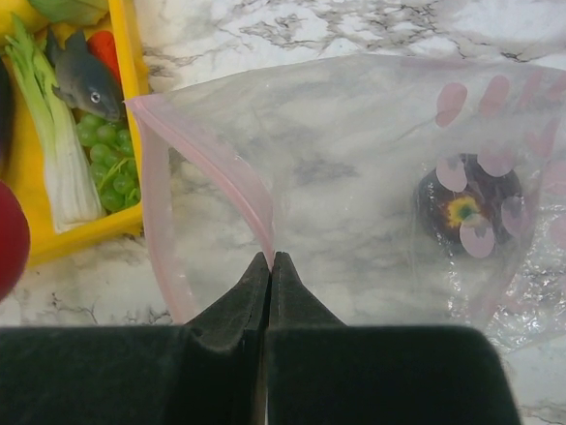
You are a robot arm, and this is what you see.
camera-to-spot at pixel (390, 97) distance: 36.1 cm.
the spot at pixel (279, 226) range from camera: 36.0 cm.
Euclidean distance the spot at pixel (390, 97) to the spot at pixel (492, 335): 22.7 cm.
the spot at pixel (100, 213) camera distance: 36.4 cm.
